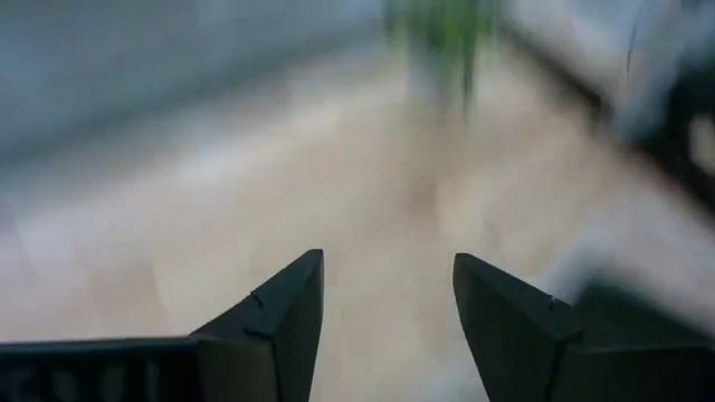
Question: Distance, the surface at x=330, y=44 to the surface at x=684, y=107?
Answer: Around 47.9 cm, point to point.

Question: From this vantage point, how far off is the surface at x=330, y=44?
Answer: I'd estimate 49.5 cm.

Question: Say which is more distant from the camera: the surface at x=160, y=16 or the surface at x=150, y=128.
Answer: It would be the surface at x=160, y=16.

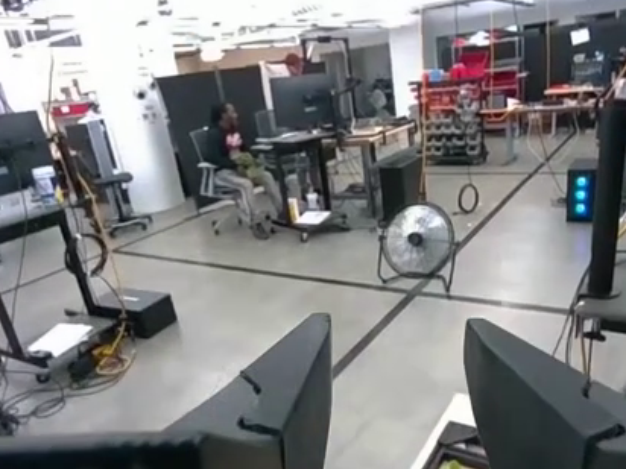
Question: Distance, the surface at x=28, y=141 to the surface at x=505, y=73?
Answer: Around 468.2 cm, point to point.

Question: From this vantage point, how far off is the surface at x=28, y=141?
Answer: I'd estimate 297.7 cm.

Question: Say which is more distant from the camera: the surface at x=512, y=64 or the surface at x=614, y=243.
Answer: It would be the surface at x=512, y=64.

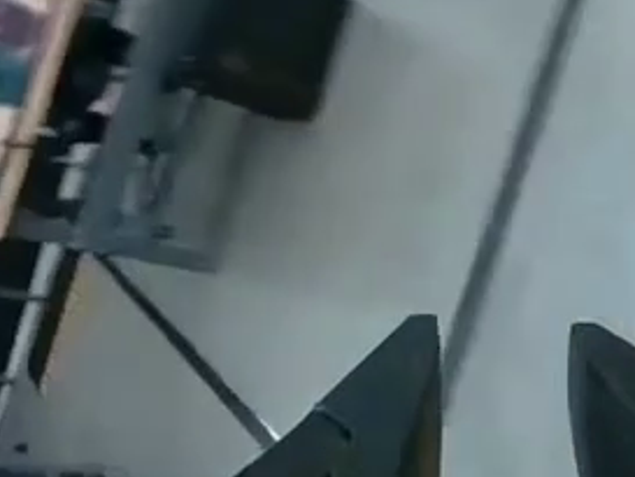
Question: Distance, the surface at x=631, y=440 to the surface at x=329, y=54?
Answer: Around 269.0 cm, point to point.

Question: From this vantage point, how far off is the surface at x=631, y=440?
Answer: I'd estimate 7.6 cm.

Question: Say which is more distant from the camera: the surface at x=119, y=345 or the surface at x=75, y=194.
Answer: It would be the surface at x=119, y=345.

